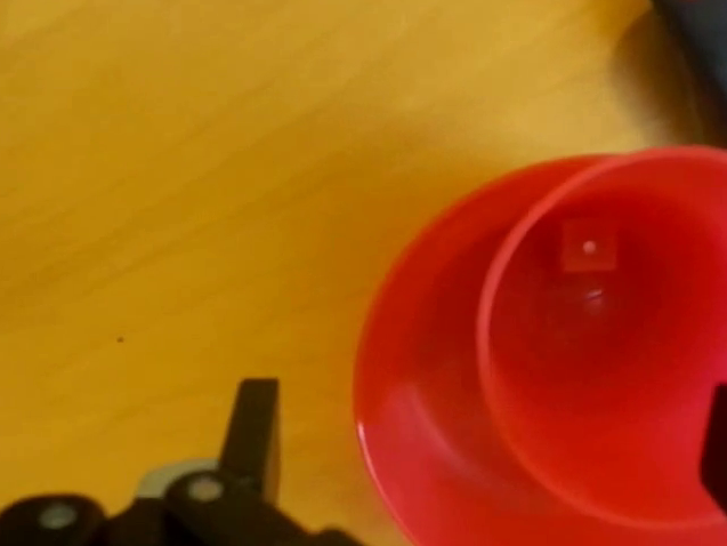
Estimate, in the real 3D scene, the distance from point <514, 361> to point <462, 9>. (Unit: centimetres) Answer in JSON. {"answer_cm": 10.3}
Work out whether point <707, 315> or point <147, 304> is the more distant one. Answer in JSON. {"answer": "point <147, 304>"}
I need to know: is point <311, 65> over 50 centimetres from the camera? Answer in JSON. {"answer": false}
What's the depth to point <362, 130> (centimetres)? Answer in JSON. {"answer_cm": 25.3}
